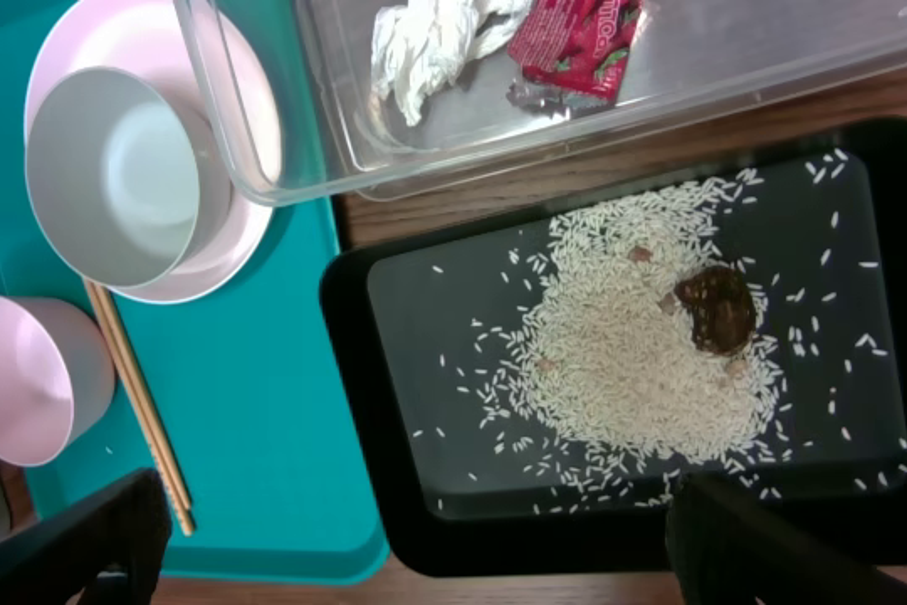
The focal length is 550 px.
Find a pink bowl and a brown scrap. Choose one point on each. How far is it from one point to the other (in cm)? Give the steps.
Pink bowl: pixel (26, 355), depth ≈ 40.7 cm
Brown scrap: pixel (713, 293), depth ≈ 24.8 cm
Offset across the image ≈ 43.2 cm
Depth offset = 40.7 - 24.8 = 15.9 cm
Distance = sqrt(offset across the image^2 + depth offset^2) = sqrt(43.2^2 + 15.9^2) = 46.0 cm
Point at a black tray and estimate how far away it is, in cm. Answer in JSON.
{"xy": [466, 530], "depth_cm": 32.9}
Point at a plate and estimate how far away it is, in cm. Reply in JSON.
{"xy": [120, 34], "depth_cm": 32.5}
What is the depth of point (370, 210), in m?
0.31
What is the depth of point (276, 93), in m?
0.30
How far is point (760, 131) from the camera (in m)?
0.25
